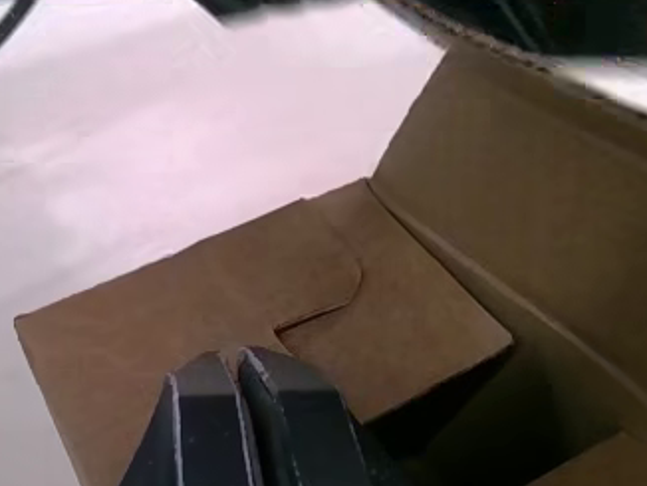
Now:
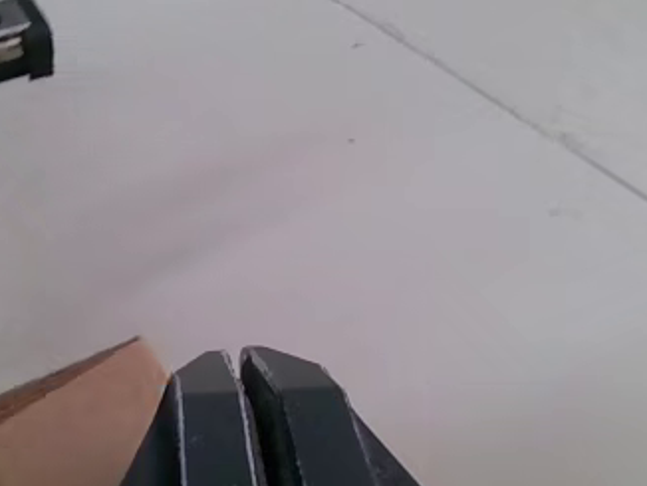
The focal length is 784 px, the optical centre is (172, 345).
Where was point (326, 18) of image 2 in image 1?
out of view
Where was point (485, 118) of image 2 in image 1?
hidden
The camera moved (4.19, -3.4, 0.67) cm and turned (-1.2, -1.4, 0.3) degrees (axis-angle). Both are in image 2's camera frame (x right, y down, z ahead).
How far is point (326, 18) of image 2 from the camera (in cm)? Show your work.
Match in image 1: out of view, so can't triangulate
Depth ≈ 33.2 cm
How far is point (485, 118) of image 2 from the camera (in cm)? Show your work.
Match in image 1: hidden, so can't triangulate
Depth ≈ 26.2 cm
